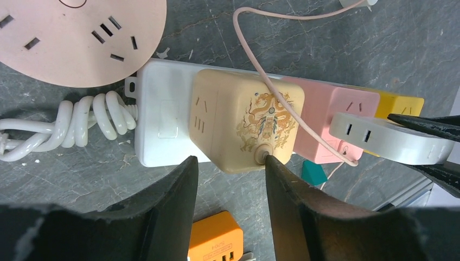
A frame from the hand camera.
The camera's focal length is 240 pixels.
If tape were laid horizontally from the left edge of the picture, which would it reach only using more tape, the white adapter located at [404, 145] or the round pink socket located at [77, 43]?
the white adapter
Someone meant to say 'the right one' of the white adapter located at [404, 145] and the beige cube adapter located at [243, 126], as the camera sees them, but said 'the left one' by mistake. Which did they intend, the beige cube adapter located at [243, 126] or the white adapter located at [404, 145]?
the white adapter
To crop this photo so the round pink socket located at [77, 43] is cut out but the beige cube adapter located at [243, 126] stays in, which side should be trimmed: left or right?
left
